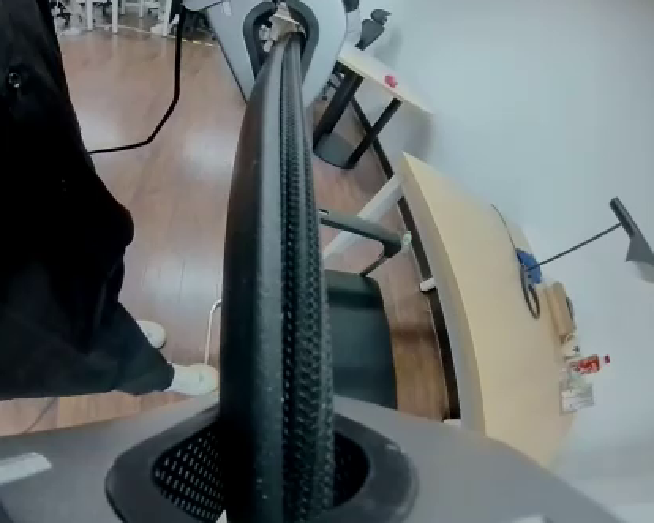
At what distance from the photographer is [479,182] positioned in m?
1.514

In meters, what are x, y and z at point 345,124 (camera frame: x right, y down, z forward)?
(0.247, -1.499, 2.477)

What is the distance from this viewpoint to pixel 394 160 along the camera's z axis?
2.242 metres

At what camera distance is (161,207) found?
1.004 m

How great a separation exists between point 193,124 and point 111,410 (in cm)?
177.8

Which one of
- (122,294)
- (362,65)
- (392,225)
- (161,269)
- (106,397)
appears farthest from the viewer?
(392,225)

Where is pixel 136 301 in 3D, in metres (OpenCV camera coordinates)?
(-0.774, 0.163, 0.771)

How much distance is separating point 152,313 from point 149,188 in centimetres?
69.2

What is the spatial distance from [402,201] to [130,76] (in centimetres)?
265.9

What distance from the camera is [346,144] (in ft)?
7.150

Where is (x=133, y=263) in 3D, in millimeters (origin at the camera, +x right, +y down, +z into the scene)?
(-838, 0, 823)

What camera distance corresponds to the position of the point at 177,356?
778 millimetres

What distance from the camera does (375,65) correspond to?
4.865 ft

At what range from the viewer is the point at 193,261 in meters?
0.980

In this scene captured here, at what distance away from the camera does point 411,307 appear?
1.634m

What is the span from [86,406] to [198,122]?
5.975 feet

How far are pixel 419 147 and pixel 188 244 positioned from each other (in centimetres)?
197.4

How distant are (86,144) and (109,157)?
231 mm

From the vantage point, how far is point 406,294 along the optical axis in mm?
1665

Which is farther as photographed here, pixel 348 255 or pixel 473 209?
pixel 348 255

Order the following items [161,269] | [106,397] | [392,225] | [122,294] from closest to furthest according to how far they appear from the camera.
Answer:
[106,397], [122,294], [161,269], [392,225]

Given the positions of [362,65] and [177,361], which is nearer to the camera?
[177,361]

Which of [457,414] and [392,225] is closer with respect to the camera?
[457,414]
